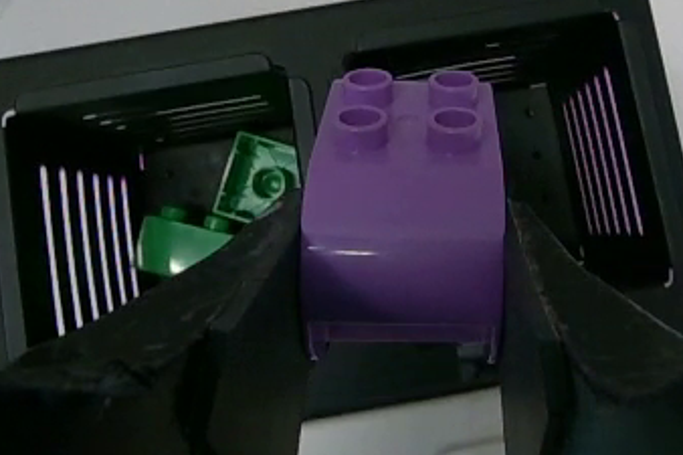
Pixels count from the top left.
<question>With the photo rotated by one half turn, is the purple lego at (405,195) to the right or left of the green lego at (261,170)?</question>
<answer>left</answer>
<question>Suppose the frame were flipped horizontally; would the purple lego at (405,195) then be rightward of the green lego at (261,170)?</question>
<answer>no</answer>
